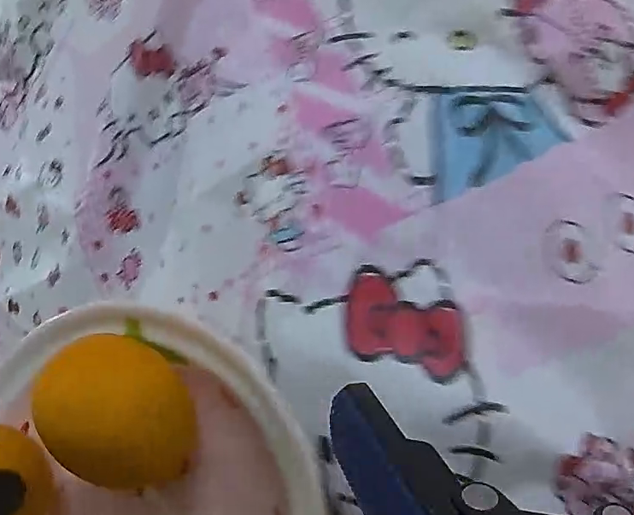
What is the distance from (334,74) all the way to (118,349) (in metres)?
0.135

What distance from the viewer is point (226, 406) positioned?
0.188 meters

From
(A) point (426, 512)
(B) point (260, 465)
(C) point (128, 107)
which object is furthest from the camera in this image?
(C) point (128, 107)

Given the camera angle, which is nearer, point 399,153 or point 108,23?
point 399,153

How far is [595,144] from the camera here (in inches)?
5.99

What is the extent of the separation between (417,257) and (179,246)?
10.2 centimetres

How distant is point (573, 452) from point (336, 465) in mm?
78

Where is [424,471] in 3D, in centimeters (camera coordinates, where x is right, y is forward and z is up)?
(2.1, 9.0, -3.8)

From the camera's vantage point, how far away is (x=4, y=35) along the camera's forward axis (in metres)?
0.301

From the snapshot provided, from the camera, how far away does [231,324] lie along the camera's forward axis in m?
0.196

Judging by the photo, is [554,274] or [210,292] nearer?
[554,274]

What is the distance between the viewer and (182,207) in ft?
0.717

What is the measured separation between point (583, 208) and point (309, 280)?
9.7 cm

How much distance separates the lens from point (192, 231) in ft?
0.703

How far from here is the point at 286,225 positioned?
0.195 metres

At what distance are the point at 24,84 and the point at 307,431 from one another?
0.287 metres

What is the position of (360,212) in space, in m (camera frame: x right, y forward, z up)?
(0.015, 0.185, 0.016)

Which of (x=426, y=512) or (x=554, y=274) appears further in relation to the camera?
(x=554, y=274)

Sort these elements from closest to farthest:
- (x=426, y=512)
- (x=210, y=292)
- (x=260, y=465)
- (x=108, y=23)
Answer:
(x=426, y=512) → (x=260, y=465) → (x=210, y=292) → (x=108, y=23)

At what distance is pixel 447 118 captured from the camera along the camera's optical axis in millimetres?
179

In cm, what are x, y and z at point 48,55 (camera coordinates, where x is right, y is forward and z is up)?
(-15.5, 27.2, 12.5)

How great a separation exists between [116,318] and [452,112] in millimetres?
154

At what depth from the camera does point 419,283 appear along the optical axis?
0.558 feet
